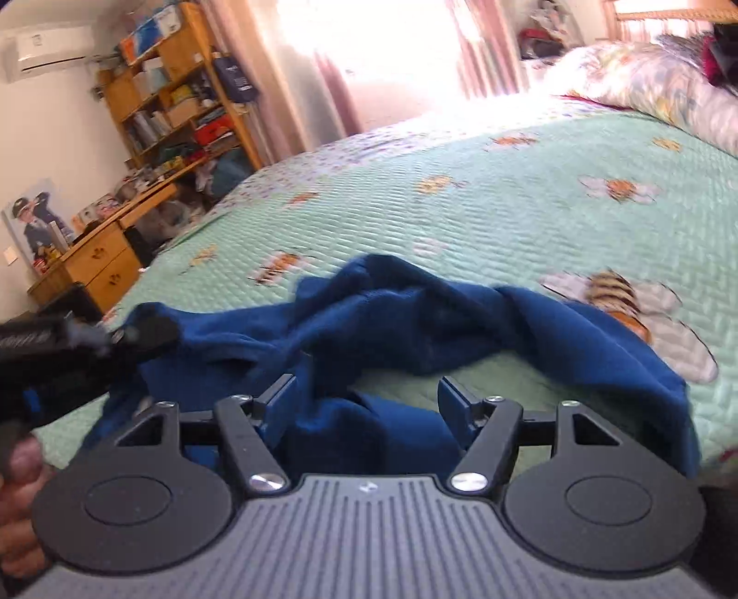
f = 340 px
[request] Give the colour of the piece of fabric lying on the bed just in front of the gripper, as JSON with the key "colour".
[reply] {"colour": "blue"}
[request] camera to the point at [119, 79] distance pls
[reply] about 1.67 metres
[request] Quick sanity check: the green bedspread seen at [461, 207] more than 0.8 metres out from the camera?
[reply] no
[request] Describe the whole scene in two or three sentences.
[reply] A gripper is positioned over a bed with a pale green cover decorated with bees, and a rumpled blue cloth lies in front of it. Behind the bed are a bright window with curtains and a wooden desk with cluttered shelves. An air conditioner is mounted high on the wall at the left, and patterned bedding is piled at the right.
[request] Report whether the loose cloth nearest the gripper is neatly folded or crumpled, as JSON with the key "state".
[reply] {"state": "crumpled"}
